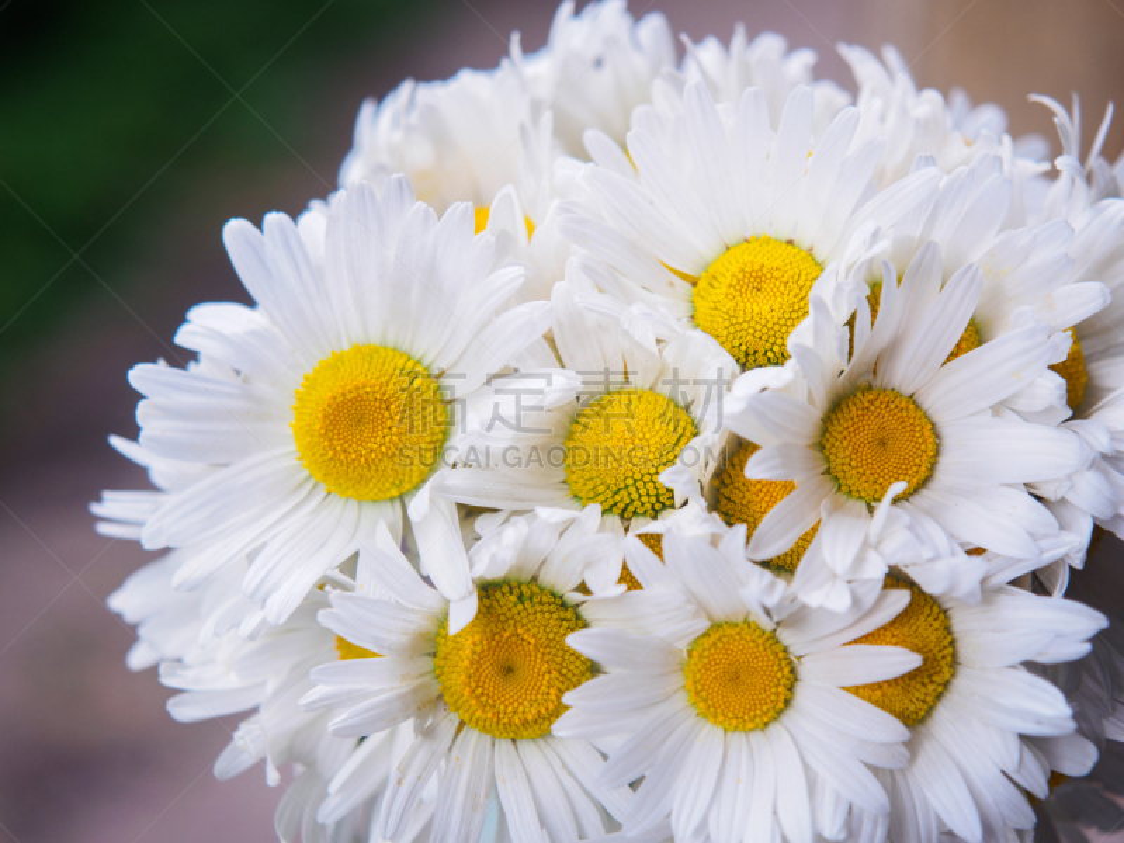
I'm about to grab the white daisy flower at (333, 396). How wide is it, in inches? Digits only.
2.3
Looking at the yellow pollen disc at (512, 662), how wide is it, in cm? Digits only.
1.8
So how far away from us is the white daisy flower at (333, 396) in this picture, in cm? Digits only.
13.6
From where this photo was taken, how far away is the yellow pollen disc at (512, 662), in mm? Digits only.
130
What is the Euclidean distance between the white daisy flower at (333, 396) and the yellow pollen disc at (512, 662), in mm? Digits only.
39
